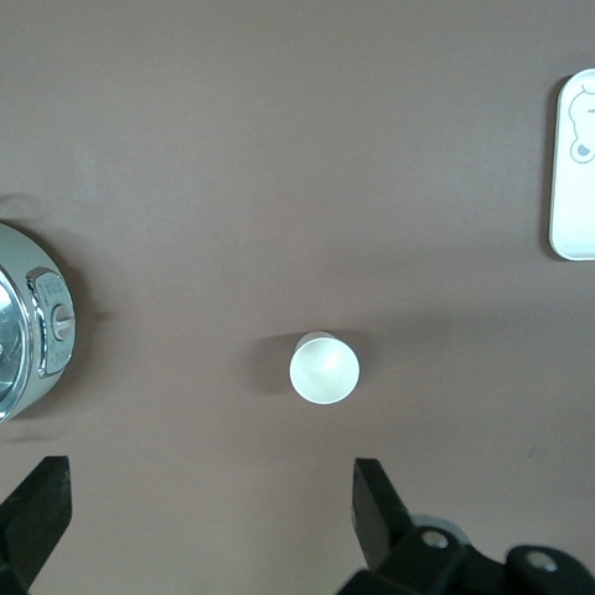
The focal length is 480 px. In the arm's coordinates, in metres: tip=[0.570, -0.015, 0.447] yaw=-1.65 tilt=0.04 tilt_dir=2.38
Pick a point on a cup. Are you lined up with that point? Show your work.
Cup: at (325, 366)
Going straight down, the gripper lands at: (243, 309)
Error right in the picture: about 0.095 m
Error up in the picture: about -0.059 m
Picture right, in the arm's axes = (cos(yaw), sin(yaw)) = (cos(-1.65), sin(-1.65)) = (-0.079, -0.997)
Picture up, in the arm's axes = (-sin(yaw), cos(yaw)) = (0.997, -0.079)
Move = error right * picture right + error up * picture up = 0.095 * (-0.079, -0.997) + (-0.059) * (0.997, -0.079) = (-0.066, -0.090) m
Goal = tip + move = (0.570, -0.015) + (-0.066, -0.090) = (0.504, -0.105) m
Length of the move = sqrt((-0.066)^2 + (-0.090)^2) = 0.112 m
Lined up (within 0.02 m)? 0.112 >= 0.02, so no
